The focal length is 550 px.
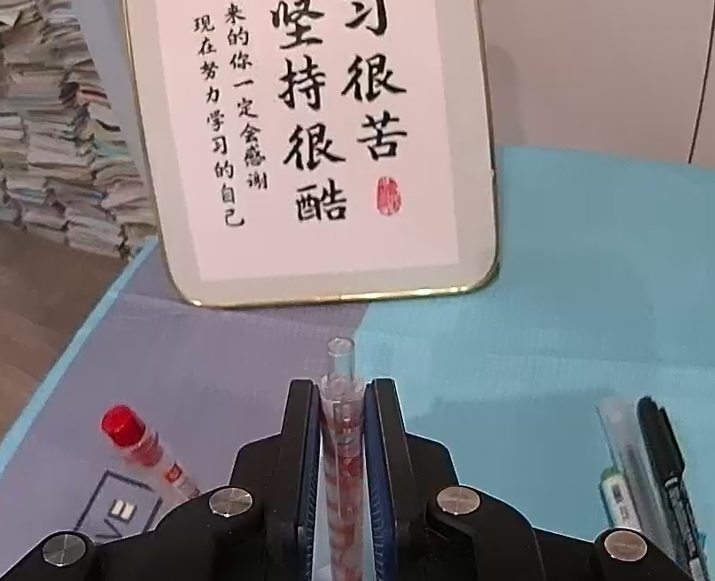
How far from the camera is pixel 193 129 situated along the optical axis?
28.3cm

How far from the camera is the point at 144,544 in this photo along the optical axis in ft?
0.231

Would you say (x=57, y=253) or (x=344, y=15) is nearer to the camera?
(x=344, y=15)

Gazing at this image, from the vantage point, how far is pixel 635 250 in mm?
306

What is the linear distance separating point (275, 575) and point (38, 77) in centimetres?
111.9

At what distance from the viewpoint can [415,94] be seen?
0.265m

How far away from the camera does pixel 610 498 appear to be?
204 mm

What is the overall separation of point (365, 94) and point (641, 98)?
1.265 ft

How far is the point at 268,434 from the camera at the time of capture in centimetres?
26.1

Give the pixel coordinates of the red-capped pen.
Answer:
[145, 451]

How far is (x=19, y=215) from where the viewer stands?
4.361 ft

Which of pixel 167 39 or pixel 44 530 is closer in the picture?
pixel 44 530

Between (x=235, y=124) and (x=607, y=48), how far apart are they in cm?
40.3

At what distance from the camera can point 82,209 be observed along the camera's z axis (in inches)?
44.96

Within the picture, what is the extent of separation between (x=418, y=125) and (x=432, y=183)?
0.102ft

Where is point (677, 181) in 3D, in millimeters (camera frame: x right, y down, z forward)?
(234, -75, 343)

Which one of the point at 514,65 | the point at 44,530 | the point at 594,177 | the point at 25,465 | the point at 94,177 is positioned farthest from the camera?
the point at 94,177

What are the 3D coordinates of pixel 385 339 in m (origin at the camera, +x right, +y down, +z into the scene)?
(0.015, 0.026, 0.291)
